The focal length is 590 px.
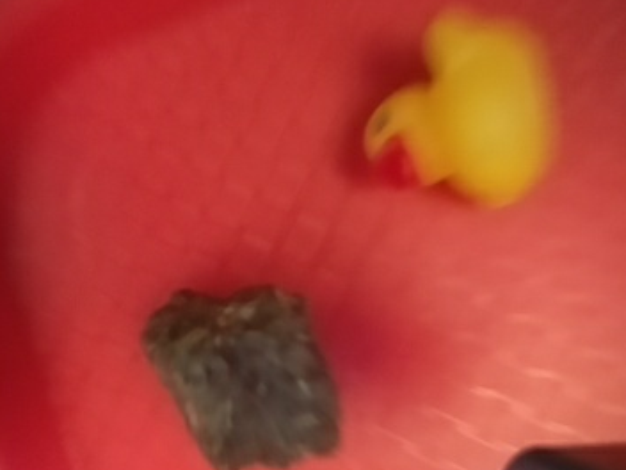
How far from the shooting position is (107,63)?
12.1 cm

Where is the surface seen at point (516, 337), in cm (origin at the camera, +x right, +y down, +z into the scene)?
(4.1, 2.0, 11.8)

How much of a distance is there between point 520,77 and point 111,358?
92 mm

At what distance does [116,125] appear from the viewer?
0.119 m

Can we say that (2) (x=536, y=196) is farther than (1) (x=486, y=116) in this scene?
Yes

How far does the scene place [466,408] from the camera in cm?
11.6

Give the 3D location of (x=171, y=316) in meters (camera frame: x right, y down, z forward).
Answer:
(-0.025, 0.014, 0.102)

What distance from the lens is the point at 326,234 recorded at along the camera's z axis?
0.118 metres

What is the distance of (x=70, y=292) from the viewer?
0.116 m

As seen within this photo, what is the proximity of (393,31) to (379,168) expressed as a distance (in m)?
0.030

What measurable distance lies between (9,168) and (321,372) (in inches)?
3.00

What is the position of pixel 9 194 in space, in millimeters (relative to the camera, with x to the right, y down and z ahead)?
(-62, -9, 117)

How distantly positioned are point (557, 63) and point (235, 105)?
0.065 metres

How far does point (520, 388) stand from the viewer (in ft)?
0.383

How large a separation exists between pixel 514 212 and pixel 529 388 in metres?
0.035

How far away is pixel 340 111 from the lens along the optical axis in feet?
0.397

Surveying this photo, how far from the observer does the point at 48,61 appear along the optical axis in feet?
0.375

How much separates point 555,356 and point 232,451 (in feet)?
0.222

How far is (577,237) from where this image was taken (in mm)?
120
